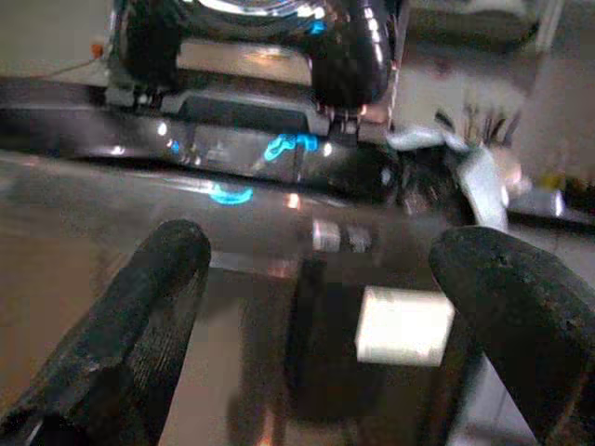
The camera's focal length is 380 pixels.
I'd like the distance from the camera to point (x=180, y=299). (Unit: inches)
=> Roughly 3.1 in
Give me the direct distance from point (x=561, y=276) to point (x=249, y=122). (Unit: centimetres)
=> Roughly 59.2 cm
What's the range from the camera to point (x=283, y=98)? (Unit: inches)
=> Roughly 24.2 in
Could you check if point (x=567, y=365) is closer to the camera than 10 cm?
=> Yes
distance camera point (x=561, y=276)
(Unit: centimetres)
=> Roughly 6.8 cm
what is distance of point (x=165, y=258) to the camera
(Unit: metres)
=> Roughly 0.080 m
